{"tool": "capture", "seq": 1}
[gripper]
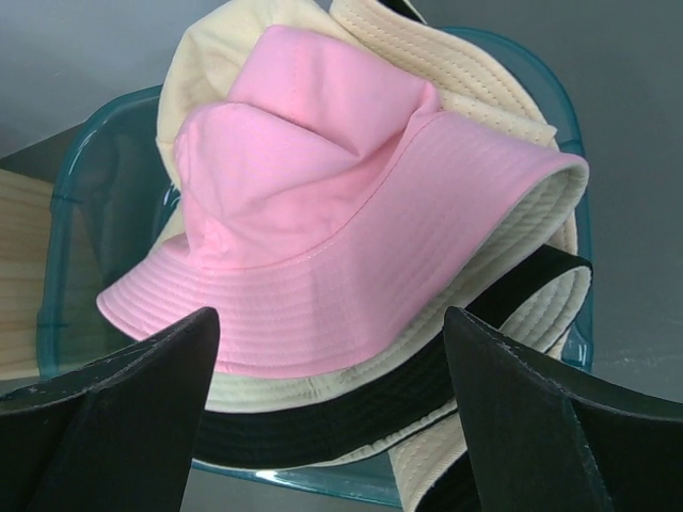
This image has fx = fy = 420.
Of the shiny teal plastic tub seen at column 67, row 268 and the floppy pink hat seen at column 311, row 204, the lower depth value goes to the floppy pink hat.
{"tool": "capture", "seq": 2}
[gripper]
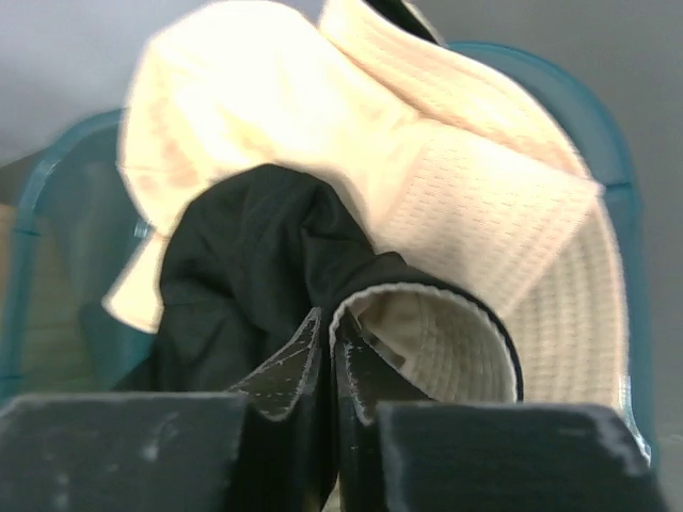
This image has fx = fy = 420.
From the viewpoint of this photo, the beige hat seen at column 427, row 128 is 16 cm away.
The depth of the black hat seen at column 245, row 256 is 18 cm.
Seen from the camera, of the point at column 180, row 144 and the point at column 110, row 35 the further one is the point at column 110, row 35.
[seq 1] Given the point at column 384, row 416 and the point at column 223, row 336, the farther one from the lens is the point at column 223, row 336.
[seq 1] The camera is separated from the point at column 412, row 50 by 18 cm.
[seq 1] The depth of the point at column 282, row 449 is 22 cm.
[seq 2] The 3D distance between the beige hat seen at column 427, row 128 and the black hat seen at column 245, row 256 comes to 9 cm.
